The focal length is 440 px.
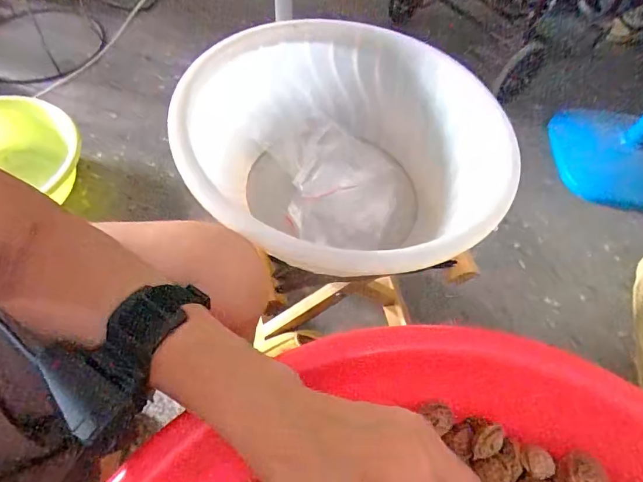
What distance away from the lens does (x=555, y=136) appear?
1.00m

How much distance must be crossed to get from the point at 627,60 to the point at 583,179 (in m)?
0.47

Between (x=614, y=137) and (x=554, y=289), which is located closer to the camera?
(x=554, y=289)

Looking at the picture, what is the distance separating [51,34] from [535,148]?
115.2 centimetres

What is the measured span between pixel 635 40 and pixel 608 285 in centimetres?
82.6

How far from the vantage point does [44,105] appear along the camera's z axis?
0.90 metres

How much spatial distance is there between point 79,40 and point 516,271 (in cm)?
108.5

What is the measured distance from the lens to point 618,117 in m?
0.99

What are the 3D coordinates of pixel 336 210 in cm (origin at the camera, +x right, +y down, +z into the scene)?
(1.7, -3.6, 51.8)

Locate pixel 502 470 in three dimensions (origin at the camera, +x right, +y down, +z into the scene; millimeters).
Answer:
(130, 164, 315)

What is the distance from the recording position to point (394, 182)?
55.4 centimetres

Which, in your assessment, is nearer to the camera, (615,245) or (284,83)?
(284,83)

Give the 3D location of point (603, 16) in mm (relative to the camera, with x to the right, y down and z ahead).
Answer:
(719, -573, 1121)

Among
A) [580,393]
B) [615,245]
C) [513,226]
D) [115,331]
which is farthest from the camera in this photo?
[513,226]

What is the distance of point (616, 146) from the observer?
0.98m

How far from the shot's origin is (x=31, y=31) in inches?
40.85

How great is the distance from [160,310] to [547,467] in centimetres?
28.6

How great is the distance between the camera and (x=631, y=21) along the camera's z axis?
116.2 centimetres

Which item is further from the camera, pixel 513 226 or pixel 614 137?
pixel 614 137

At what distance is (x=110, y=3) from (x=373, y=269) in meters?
0.85

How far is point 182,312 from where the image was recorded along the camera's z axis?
0.26 metres

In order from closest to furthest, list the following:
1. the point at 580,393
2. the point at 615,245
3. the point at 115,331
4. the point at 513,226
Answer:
the point at 115,331, the point at 580,393, the point at 615,245, the point at 513,226

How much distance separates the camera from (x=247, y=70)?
57.8cm
